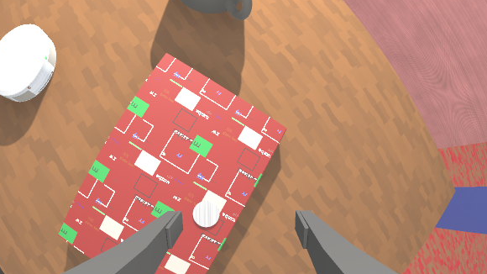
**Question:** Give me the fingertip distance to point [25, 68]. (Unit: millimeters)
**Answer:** 257

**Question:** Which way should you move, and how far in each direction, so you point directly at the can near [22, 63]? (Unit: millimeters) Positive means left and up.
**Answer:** 229, 125

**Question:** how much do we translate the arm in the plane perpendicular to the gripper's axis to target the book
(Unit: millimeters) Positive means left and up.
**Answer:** 62, 15

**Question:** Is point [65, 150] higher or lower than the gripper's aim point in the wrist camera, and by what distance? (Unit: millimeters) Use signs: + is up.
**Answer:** 31

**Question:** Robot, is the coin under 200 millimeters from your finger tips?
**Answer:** yes

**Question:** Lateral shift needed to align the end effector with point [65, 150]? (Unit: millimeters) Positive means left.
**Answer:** 186

